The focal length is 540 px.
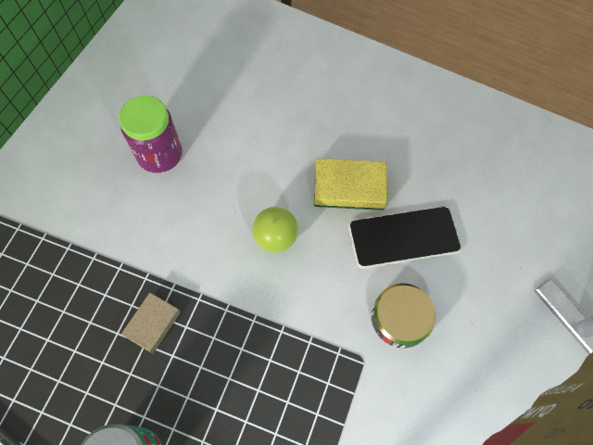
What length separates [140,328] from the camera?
72.6 centimetres

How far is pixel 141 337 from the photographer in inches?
28.40

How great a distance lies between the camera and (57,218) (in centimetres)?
80.9

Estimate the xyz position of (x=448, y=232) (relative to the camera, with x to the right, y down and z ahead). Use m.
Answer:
(0.229, 0.015, 0.803)

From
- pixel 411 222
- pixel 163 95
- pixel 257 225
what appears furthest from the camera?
pixel 163 95

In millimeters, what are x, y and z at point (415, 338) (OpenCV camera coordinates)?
(159, 155, 714)

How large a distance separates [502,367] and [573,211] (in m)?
0.277

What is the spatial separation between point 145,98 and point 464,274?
0.525 m

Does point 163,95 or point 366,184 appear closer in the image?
point 366,184

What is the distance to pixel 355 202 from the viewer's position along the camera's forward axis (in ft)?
2.631

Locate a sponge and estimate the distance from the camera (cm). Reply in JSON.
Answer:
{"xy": [350, 184], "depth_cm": 80.9}

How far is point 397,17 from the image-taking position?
1806 mm

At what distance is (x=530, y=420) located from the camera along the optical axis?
16.62 inches

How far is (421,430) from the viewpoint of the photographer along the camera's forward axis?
70.3cm

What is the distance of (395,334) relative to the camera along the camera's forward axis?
0.716m

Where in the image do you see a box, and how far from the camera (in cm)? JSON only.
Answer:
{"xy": [151, 323], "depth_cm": 72.9}

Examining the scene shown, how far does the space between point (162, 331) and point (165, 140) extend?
0.268 meters

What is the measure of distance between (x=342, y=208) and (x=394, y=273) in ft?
0.418

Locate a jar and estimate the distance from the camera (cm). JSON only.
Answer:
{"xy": [150, 133], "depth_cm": 74.2}

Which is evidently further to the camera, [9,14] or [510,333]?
[9,14]

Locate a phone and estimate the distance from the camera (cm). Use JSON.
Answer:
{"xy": [404, 236], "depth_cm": 79.9}
